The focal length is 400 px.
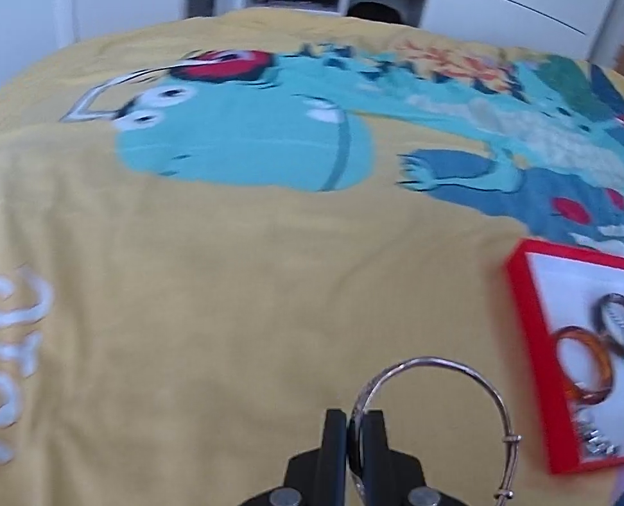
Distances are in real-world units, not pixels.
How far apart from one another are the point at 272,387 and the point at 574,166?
0.576 meters

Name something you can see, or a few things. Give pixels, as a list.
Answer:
- thin bangle (434, 399)

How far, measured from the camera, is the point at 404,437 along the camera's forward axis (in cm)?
22.9

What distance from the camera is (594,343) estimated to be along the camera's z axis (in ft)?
0.934

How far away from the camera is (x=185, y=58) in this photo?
2.247 ft

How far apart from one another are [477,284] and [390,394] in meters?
0.137

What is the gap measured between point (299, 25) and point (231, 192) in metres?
0.705

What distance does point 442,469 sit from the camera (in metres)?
0.214

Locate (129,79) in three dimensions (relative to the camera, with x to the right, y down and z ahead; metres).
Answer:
(-0.334, -0.326, 0.616)

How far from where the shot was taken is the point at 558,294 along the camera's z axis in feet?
1.060

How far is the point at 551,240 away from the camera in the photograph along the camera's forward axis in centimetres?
38.2

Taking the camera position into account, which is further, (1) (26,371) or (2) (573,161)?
(2) (573,161)

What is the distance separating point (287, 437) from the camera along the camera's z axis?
22.5 cm

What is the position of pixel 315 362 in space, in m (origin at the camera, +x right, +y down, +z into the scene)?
(0.002, 0.074, 0.263)

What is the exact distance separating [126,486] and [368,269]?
0.245 metres

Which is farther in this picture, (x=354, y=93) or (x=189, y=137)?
(x=354, y=93)

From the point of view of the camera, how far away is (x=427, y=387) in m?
0.256

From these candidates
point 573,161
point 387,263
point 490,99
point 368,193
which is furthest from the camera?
point 490,99
